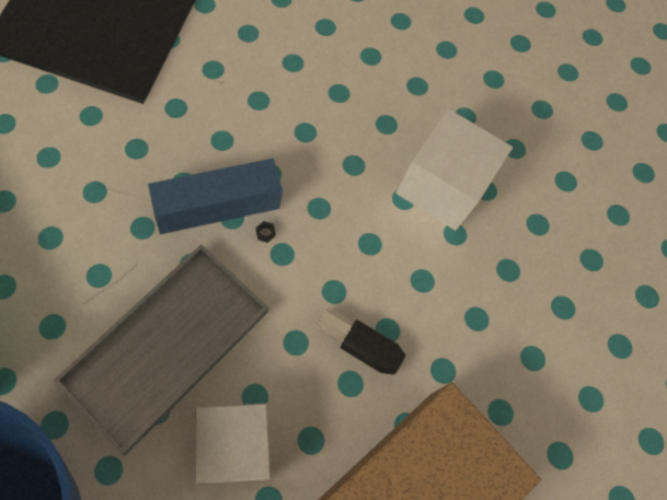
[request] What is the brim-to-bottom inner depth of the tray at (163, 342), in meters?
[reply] roughly 0.008 m
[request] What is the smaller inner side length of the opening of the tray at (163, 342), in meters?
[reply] roughly 0.044 m
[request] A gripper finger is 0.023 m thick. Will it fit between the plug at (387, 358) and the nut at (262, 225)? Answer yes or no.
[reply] yes
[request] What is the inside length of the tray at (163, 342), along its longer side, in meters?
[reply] roughly 0.092 m
